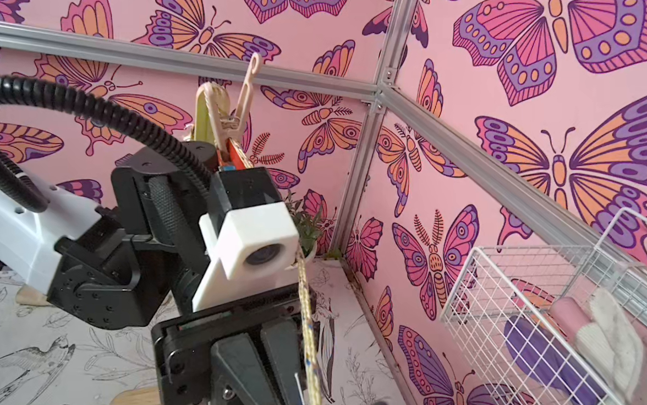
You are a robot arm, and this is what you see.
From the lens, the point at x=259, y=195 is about 0.178 meters away.
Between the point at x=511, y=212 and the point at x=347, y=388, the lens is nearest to the point at x=511, y=212.
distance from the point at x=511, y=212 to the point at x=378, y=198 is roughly 0.351 meters
